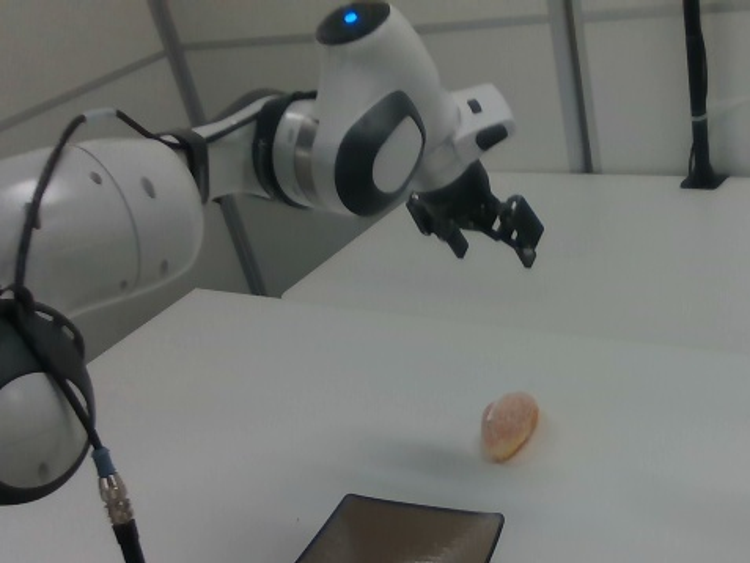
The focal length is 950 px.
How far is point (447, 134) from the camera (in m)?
0.904
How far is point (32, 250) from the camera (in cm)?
58.5
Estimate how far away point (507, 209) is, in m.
0.989
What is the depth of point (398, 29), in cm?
82.2
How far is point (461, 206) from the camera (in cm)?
97.8
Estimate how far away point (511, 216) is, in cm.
98.7
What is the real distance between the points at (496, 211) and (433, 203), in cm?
7.1
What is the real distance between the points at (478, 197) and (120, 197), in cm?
42.6
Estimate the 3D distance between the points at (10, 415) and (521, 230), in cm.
58.6
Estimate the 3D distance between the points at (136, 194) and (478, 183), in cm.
41.5
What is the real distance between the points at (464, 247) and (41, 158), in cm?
56.5
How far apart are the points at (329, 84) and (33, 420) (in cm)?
40.9
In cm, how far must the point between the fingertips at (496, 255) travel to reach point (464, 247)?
4.4
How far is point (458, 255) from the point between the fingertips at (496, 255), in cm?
4.6
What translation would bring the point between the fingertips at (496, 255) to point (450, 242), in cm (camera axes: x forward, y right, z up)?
-0.7, -5.2, 1.3
